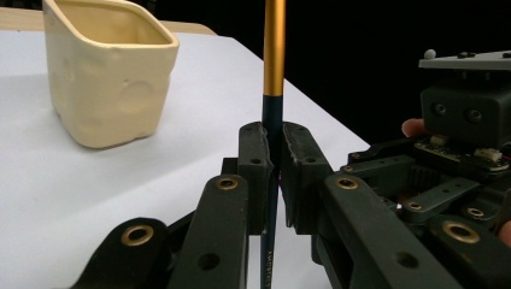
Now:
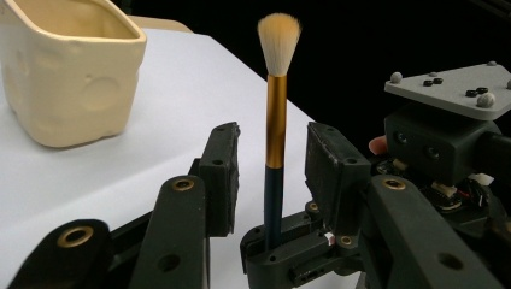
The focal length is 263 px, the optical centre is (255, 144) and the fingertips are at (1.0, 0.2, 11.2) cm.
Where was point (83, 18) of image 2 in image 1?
[119, 26]
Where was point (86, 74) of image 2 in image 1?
[124, 78]
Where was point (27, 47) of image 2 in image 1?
[73, 55]
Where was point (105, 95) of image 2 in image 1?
[140, 98]
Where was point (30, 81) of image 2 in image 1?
[75, 86]
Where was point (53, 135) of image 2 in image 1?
[93, 136]
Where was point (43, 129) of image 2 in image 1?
[85, 131]
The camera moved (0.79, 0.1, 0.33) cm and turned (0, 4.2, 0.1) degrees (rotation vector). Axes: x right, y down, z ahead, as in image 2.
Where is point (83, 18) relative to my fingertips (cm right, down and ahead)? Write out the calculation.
In image 1: (119, 26)
Lens distortion: small, but the point shifts too little to triangulate reliably
Estimated depth ≈ 23.6 cm
Right of the camera ≈ -15.6 cm
Down from the camera ≈ -11.5 cm
From the fingertips = (right, down, depth) − fingertips = (-15.6, -11.5, 23.6) − (1.0, 0.2, 11.2) = (-16.6, -11.7, 12.4) cm
If I closed now, would that point be between the fingertips? no
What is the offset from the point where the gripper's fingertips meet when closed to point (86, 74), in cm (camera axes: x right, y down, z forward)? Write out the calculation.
In image 1: (124, 78)
Lens distortion: small
Without the rotation = (124, 78) rotated by (0, -4.2, -0.1) degrees = (99, 76)
Disparity in x = 99 − 86 = 13 px
Pixels from centre = 99 − 255 = -156 px
Depth = (focal length × move right − pixels from centre × move ahead) ÷ disparity = (263 × 0.79 − (-156) × 0.33) ÷ 13 = (207.77 − (-51.48)) ÷ 13 = 259.25 ÷ 13 = 19.9 cm
Right of the camera ≈ -12.9 cm
Down from the camera ≈ -5.4 cm
From the fingertips = (right, down, depth) − fingertips = (-12.9, -5.4, 19.9) − (1.0, 0.2, 11.2) = (-13.9, -5.6, 8.7) cm
If I closed now, would that point be between the fingertips? no
